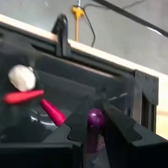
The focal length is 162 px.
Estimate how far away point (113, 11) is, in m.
1.563
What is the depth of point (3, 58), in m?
0.202
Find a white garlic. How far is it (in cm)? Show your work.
Pixel: (21, 76)
Edge pixels: (17, 65), (27, 90)
Size in the image = √((27 - 17)² + (90 - 65)²) = 27 px
Actual size ≈ 3.9 cm
Distance = focal length × actual size / size in the image = 162 × 3.9 / 27 = 23.4 cm
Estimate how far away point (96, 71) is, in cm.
30.3
